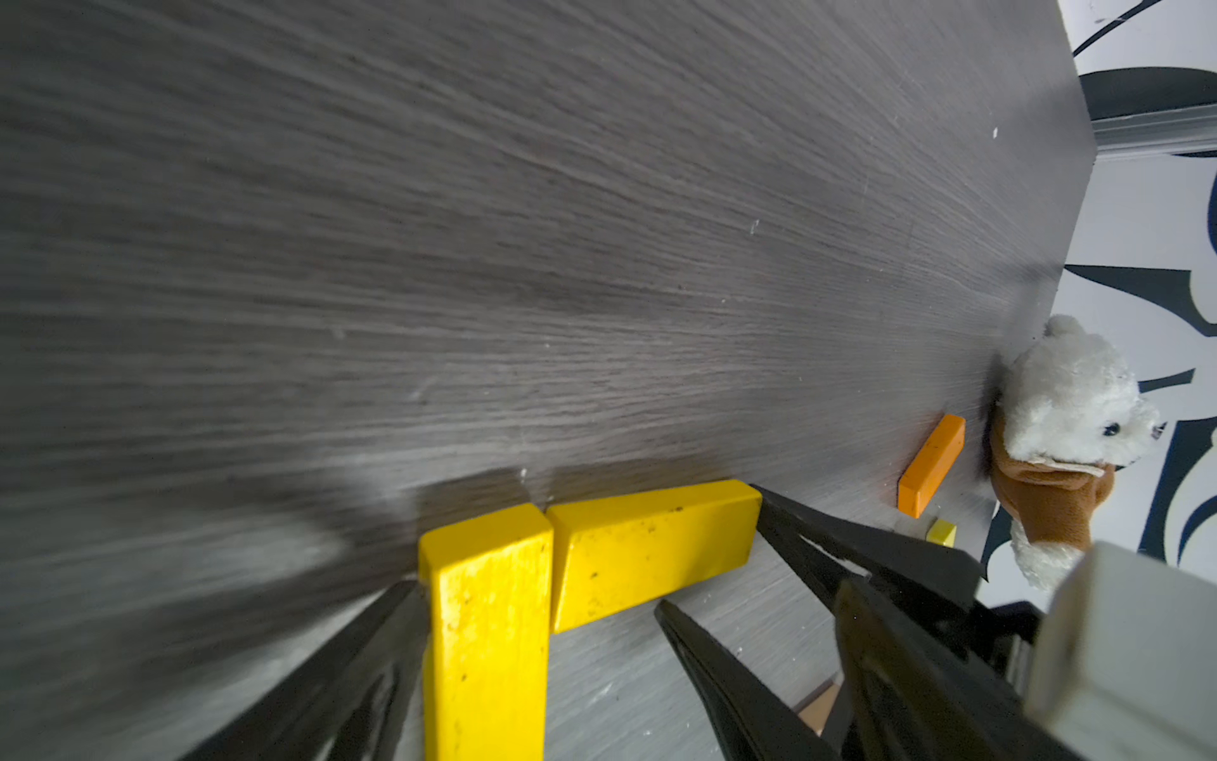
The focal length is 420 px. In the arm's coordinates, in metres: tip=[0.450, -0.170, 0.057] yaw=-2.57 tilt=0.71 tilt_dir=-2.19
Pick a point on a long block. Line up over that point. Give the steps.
Long block: pixel (488, 645)
Going straight down, the gripper lands at: (565, 554)
Gap right in the image ≈ -0.024 m
Gap up in the image ≈ -0.011 m
Image right, in the arm's axes = (cos(yaw), sin(yaw)) = (cos(-2.57), sin(-2.57)) = (-0.841, -0.541)
Image up, in the arm's axes = (-sin(yaw), cos(yaw)) = (0.541, -0.841)
Move = gap right · image right + gap up · image up = -0.024 · (-0.841, -0.541) + (-0.011) · (0.541, -0.841) = (0.014, 0.022) m
New position = tip + move = (0.450, -0.170) + (0.014, 0.022) = (0.464, -0.148) m
Distance to move = √(0.014² + 0.022²) = 0.026 m
Lined up before the move (within 0.02 m)? 0.026 ≥ 0.02, so no
